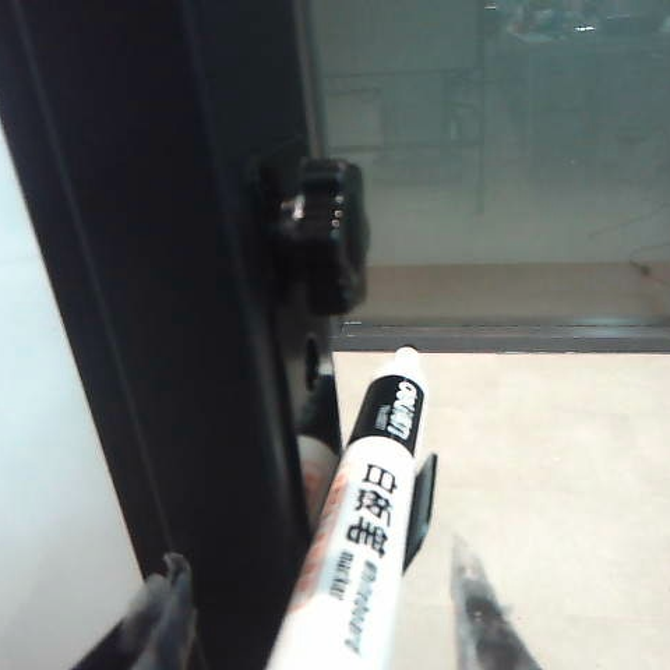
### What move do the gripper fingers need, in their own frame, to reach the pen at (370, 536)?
0.3 inches right, then 0.1 inches up, then 0.2 inches forward

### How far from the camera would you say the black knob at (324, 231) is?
around 3.3 inches

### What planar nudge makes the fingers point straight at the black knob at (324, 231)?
0.0 inches right, then 1.9 inches up

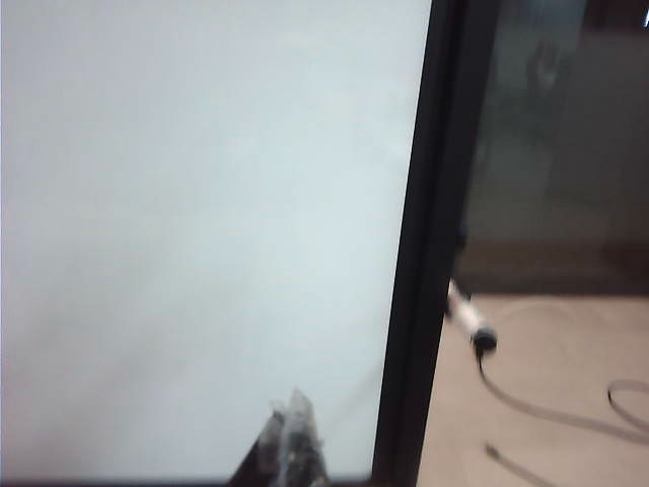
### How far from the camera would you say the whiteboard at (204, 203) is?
around 11.9 inches

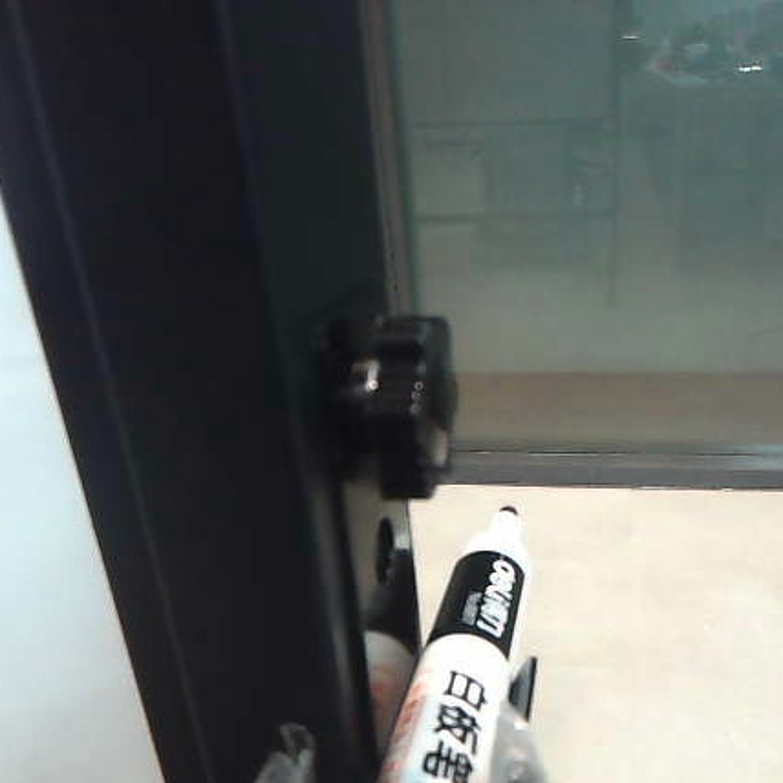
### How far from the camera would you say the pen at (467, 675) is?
around 4.8 inches

